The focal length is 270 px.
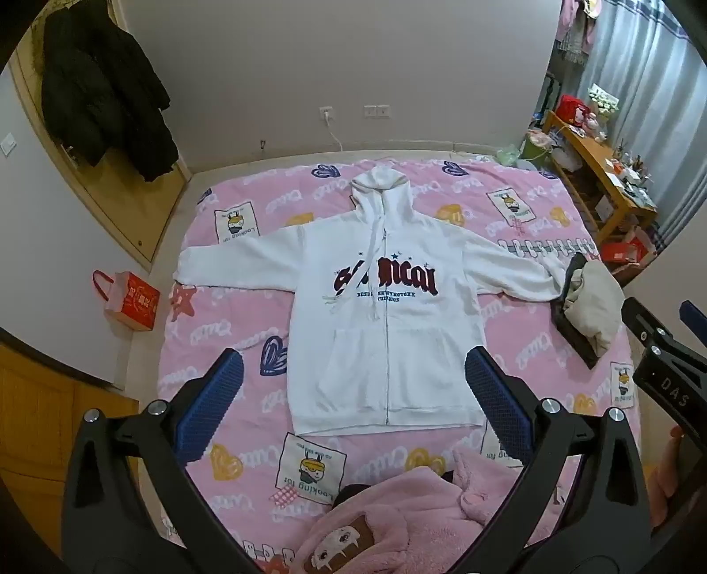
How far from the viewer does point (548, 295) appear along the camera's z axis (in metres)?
0.774

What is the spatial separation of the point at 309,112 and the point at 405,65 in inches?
27.61

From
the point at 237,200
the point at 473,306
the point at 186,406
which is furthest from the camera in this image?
the point at 237,200

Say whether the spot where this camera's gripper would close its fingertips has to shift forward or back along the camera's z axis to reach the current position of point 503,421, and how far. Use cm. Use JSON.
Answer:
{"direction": "back", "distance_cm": 5.3}

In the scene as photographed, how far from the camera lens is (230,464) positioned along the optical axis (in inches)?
22.31

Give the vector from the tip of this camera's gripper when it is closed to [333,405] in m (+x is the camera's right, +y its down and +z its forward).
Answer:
(-0.057, 0.310, 0.529)

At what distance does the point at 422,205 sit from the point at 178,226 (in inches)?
69.45

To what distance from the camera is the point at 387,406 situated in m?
0.654

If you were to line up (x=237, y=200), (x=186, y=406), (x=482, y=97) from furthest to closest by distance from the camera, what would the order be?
(x=482, y=97) > (x=237, y=200) > (x=186, y=406)

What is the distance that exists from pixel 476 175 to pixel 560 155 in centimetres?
130.7

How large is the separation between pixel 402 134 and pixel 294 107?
2.561ft

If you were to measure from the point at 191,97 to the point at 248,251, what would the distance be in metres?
1.388

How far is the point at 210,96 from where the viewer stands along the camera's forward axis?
4.328 ft

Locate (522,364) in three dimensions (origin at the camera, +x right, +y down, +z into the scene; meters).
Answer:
(0.504, 0.266, 0.678)

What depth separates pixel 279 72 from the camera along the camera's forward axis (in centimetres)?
127.2

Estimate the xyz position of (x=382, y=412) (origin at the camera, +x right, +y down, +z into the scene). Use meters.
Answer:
(0.071, 0.358, 0.646)

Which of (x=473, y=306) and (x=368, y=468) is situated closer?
(x=368, y=468)

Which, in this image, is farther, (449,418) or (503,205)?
(503,205)

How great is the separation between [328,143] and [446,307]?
1.532 m

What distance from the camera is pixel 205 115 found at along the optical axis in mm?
1435

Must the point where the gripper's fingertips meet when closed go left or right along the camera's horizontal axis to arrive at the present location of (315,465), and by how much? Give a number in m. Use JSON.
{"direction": "left", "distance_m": 0.104}

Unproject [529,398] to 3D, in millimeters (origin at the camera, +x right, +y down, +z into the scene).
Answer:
(60, 42, 73)

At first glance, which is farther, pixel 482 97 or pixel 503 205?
pixel 482 97

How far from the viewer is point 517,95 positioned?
132.4 centimetres

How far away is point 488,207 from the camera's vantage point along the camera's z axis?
98.7 cm

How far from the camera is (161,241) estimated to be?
1.653m

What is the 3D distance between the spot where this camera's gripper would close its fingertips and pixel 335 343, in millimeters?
641
